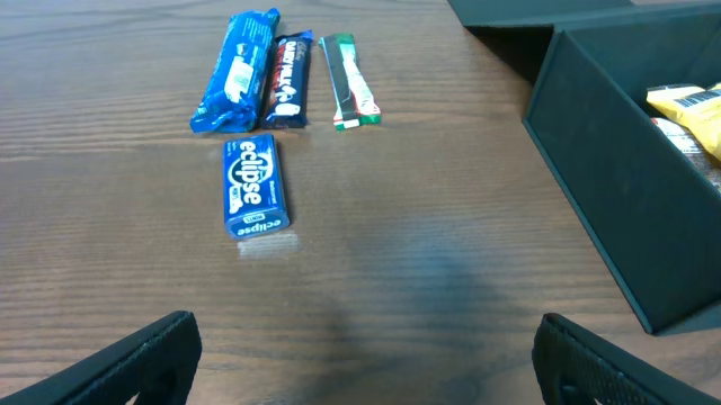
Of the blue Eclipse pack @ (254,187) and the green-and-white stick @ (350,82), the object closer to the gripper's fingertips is the blue Eclipse pack.
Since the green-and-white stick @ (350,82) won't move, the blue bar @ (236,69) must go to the right in the image to meet it.
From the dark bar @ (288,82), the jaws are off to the right as seen in the photo.
